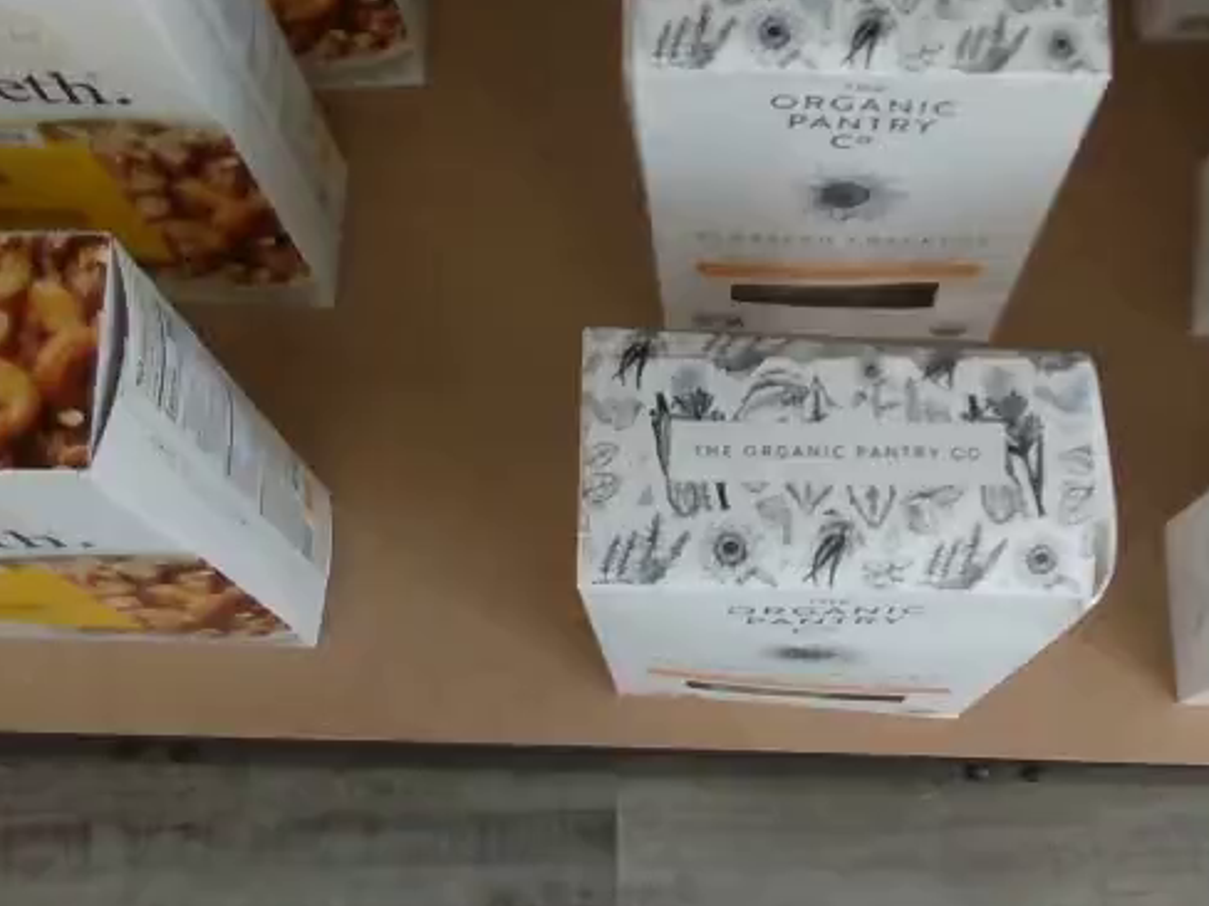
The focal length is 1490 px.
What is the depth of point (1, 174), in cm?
45.2
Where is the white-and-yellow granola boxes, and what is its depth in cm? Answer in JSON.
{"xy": [92, 444], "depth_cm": 33.2}
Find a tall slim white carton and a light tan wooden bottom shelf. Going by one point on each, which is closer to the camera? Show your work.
Tall slim white carton: pixel (843, 518), depth ≈ 34.3 cm
Light tan wooden bottom shelf: pixel (474, 464), depth ≈ 53.8 cm
Depths: 34.3 < 53.8
Closer to the camera: tall slim white carton
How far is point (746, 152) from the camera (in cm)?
41.6
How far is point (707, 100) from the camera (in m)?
0.392
